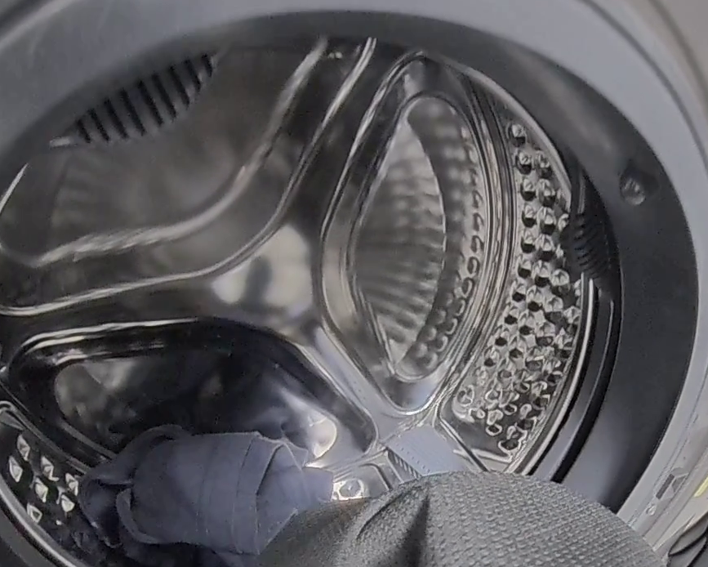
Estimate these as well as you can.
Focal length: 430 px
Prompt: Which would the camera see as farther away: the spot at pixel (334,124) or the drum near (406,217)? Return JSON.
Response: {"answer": "drum near (406,217)"}

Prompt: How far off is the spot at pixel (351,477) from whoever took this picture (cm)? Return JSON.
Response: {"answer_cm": 46.4}

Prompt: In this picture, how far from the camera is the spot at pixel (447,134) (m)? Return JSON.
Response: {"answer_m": 0.421}

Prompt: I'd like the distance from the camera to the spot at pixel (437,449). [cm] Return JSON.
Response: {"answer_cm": 43.2}

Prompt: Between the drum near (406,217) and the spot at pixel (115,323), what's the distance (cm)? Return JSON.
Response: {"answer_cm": 27.4}

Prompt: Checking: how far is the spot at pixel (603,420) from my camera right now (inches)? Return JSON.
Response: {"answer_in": 7.9}

